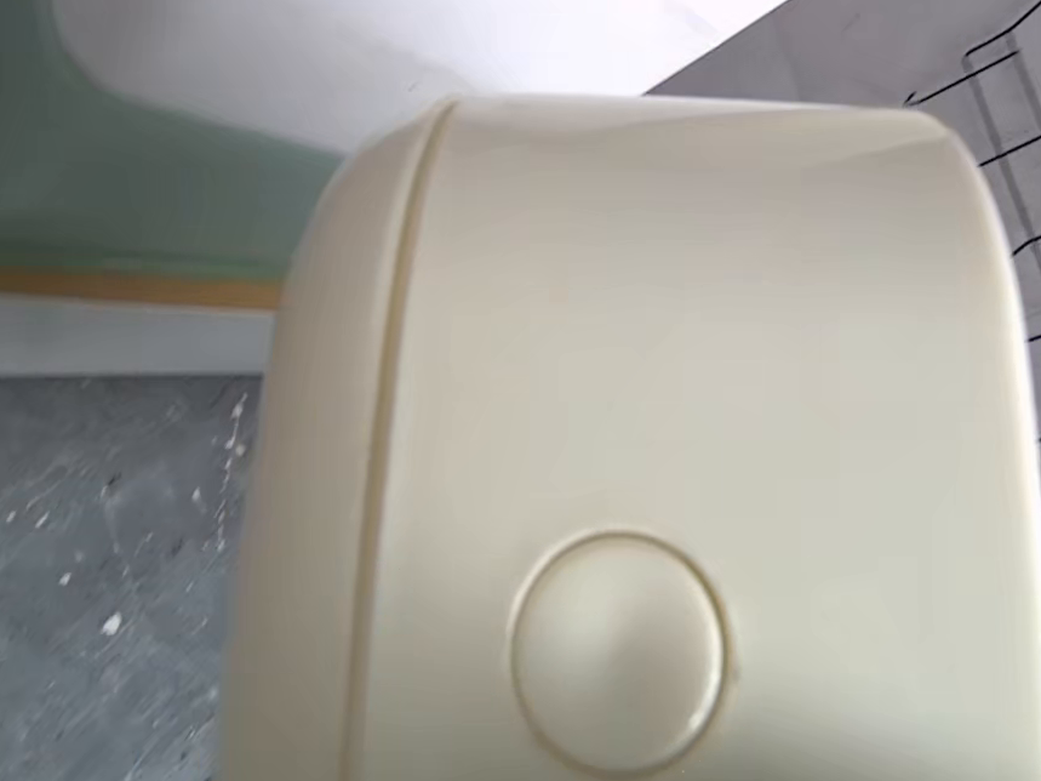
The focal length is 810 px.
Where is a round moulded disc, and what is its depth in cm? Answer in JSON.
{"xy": [619, 653], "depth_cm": 5.9}
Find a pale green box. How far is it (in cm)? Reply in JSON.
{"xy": [34, 154], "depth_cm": 24.5}
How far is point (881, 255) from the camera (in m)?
0.068
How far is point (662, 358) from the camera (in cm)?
6.4
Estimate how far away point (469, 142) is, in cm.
7.3
